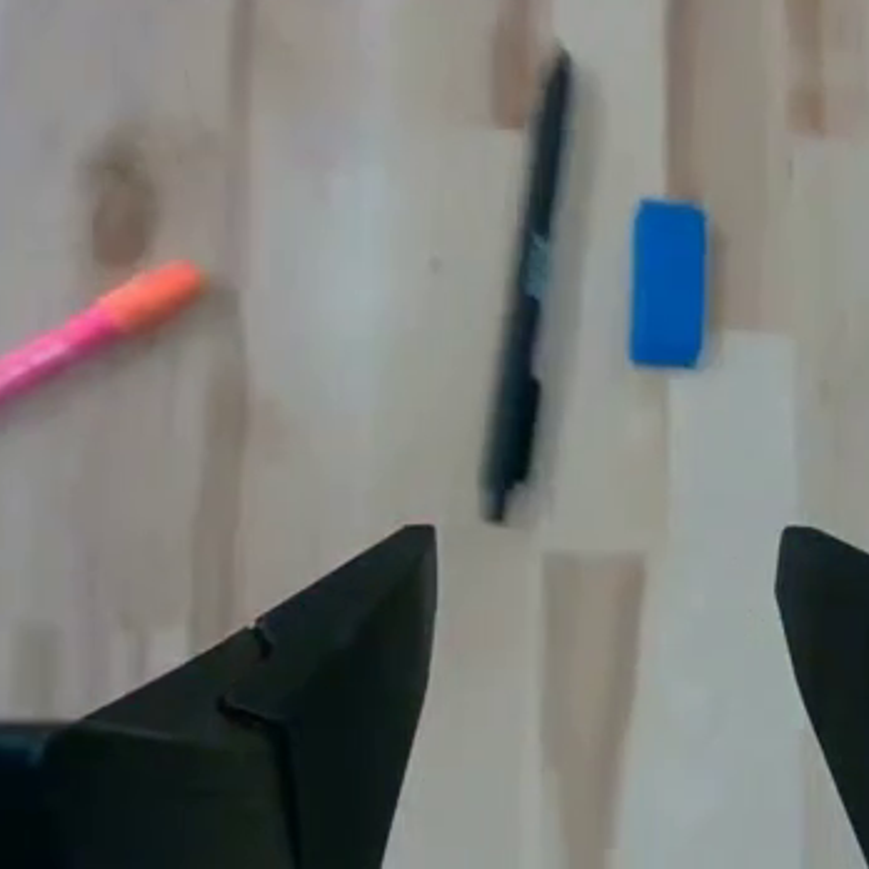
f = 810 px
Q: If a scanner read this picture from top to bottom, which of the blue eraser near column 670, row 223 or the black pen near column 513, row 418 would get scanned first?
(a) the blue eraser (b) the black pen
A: (a) the blue eraser
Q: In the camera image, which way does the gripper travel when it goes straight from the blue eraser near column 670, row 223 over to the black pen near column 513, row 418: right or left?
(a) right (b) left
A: (b) left
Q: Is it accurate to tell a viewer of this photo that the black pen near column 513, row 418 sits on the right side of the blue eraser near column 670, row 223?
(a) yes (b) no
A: (b) no
